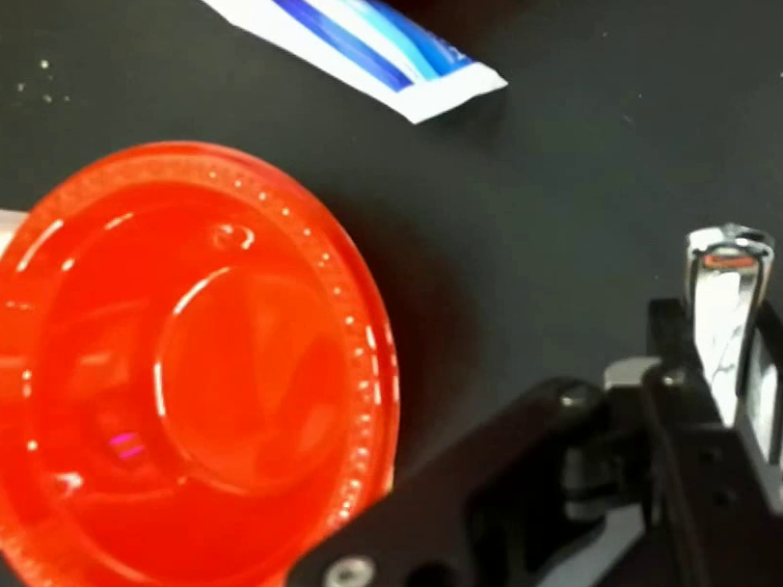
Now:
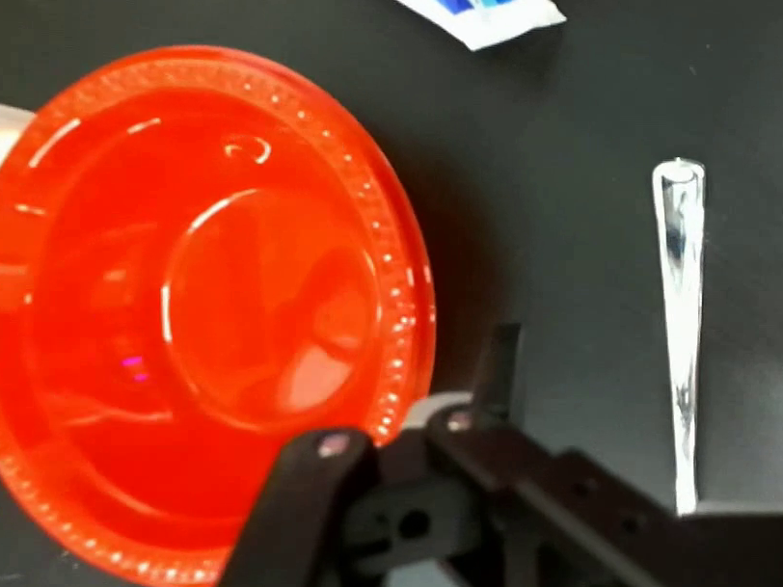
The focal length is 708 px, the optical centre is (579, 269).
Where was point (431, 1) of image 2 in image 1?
[375, 82]
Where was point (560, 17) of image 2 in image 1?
[502, 83]
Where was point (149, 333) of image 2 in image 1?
[144, 408]
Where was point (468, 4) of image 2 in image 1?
[409, 81]
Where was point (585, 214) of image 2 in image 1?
[540, 262]
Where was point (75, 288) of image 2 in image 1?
[70, 374]
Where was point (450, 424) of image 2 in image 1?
on the gripper
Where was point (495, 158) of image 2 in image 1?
[452, 217]
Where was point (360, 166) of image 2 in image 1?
[318, 238]
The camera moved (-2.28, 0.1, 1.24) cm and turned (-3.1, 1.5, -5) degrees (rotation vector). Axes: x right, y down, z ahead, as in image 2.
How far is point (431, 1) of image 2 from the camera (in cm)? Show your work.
Same point in image 1: (375, 82)
Lens distortion: small
With the camera's turn undone = (375, 82) rotated by (3.1, -1.5, 5) degrees = (370, 20)
Disparity in x = 370 - 431 = -61 px
Pixels from centre = 370 - 579 = -209 px
Depth = (focal length * move right - pixels from centre * move ahead) / disparity = (708 * (-2.28) - (-209) * 1.24) / (-61) = (-1614.24 - (-259.16)) / (-61) = -1355.08 / (-61) = 22.2 cm
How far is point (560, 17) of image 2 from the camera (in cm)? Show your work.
Same point in image 1: (502, 83)
Lens distortion: small
With the camera's turn undone = (502, 83) rotated by (3.1, -1.5, 5) degrees = (500, 34)
Disparity in x = 500 - 560 = -60 px
Pixels from centre = 500 - 579 = -79 px
Depth = (focal length * move right - pixels from centre * move ahead) / disparity = (708 * (-2.28) - (-79) * 1.24) / (-60) = (-1614.24 - (-97.96)) / (-60) = -1516.28 / (-60) = 25.3 cm
